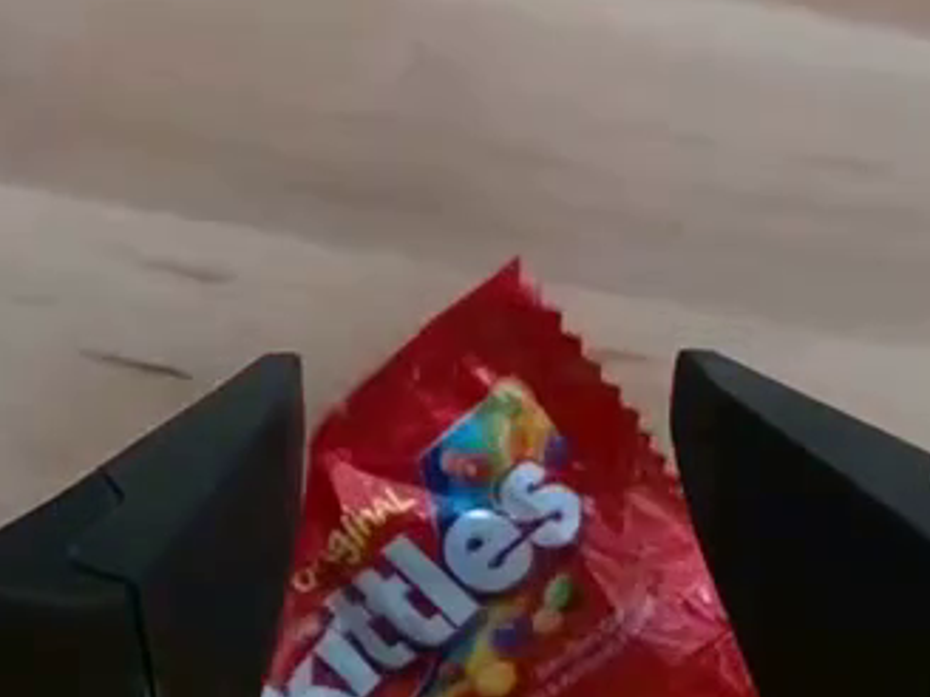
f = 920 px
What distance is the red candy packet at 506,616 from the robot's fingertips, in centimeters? My estimate: 2.7 cm.
